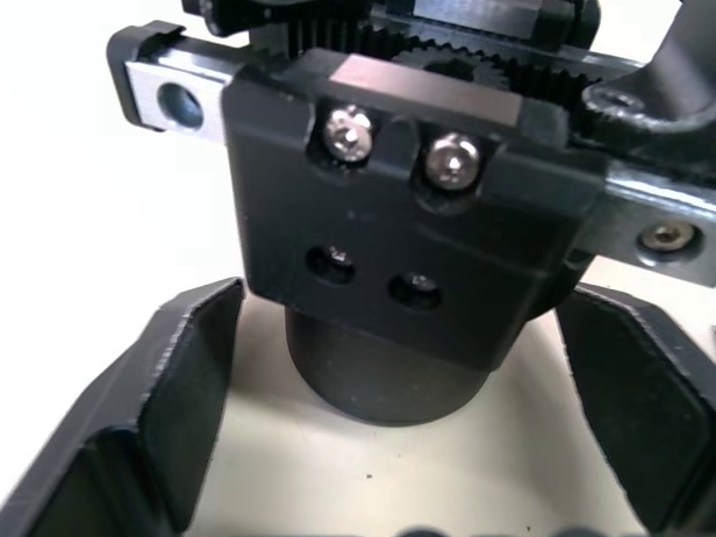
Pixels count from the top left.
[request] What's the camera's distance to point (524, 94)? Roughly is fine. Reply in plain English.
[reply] Point (524, 94) sits 0.07 meters from the camera.
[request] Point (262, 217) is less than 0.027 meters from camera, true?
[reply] No
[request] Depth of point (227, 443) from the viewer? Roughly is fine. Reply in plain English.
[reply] The photo places point (227, 443) at a depth of 0.09 meters.
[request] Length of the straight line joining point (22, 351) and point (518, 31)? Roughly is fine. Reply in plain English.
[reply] The distance from point (22, 351) to point (518, 31) is 0.11 meters.
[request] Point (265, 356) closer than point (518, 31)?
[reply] No
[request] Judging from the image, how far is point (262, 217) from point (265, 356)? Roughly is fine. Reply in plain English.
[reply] Measured in 3D, the distance from point (262, 217) to point (265, 356) is 0.05 meters.
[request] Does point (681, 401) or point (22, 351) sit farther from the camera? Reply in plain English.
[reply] Of the pair point (681, 401) and point (22, 351), the one farther out is point (22, 351).
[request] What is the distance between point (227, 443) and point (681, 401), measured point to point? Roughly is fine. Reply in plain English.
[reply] The distance from point (227, 443) to point (681, 401) is 0.07 meters.
